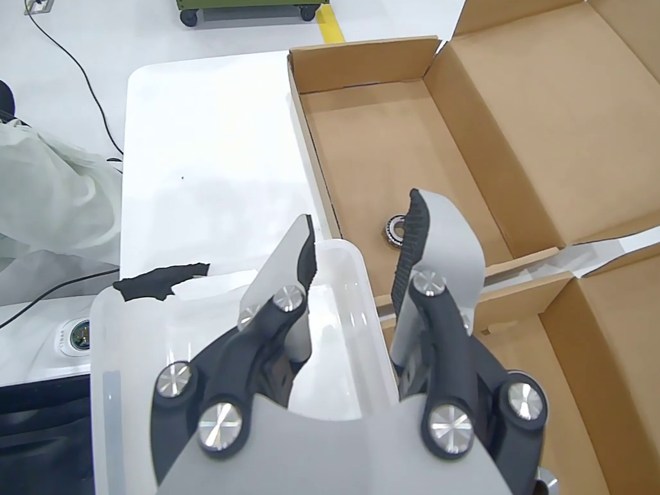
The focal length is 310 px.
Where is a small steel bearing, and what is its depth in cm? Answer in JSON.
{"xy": [392, 223], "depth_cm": 34.3}
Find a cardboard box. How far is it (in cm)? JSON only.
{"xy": [572, 112], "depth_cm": 34.3}
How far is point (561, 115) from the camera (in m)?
0.34
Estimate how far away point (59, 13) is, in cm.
123.4
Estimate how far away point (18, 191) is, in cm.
38.8
